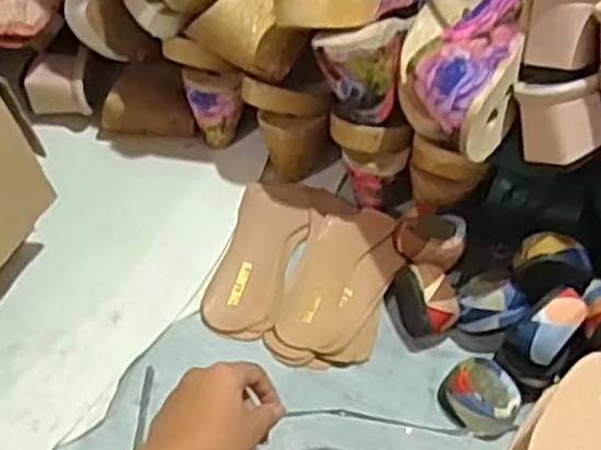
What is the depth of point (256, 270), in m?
0.717
